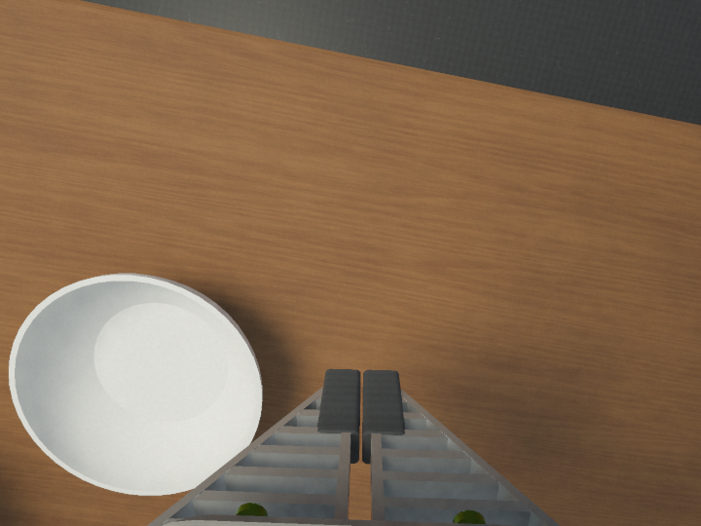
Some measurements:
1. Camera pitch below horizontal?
~75°
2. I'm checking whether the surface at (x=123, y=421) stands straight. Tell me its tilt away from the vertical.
~53°
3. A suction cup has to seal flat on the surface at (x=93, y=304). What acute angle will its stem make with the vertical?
~43°
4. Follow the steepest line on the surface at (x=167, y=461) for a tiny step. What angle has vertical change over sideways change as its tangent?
~52°
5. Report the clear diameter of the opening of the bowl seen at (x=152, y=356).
~94 mm
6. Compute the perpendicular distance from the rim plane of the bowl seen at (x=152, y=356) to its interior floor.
~23 mm
